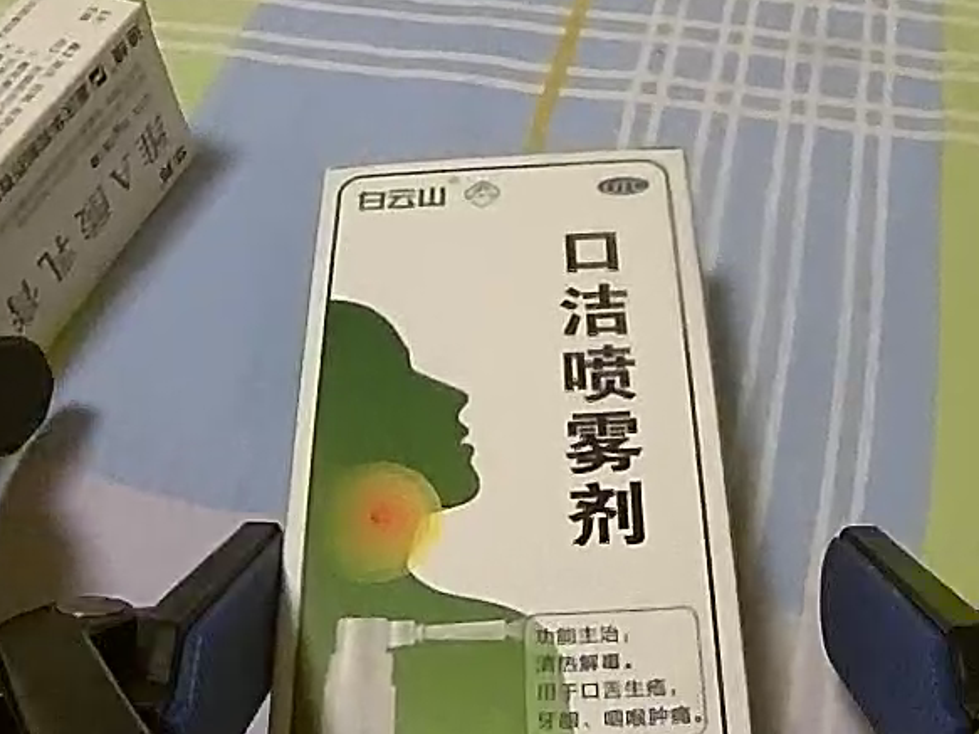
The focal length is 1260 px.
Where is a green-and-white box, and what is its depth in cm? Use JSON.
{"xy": [511, 691], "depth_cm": 12.0}
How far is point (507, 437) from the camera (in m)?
0.140
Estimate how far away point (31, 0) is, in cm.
21.4
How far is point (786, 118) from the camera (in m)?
0.238
